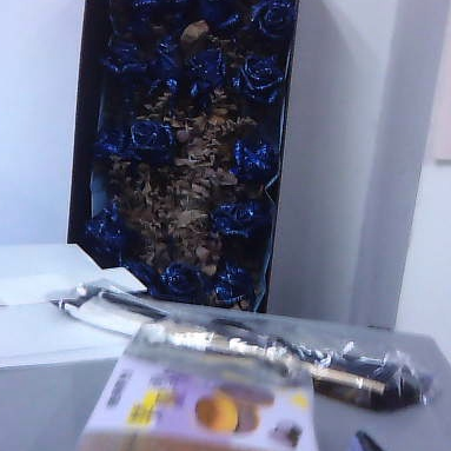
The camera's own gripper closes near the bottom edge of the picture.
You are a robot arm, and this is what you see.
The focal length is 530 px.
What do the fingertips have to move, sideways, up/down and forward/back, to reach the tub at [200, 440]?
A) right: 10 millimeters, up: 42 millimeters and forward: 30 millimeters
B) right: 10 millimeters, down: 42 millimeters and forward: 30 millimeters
B) right: 10 millimeters, down: 42 millimeters and forward: 30 millimeters
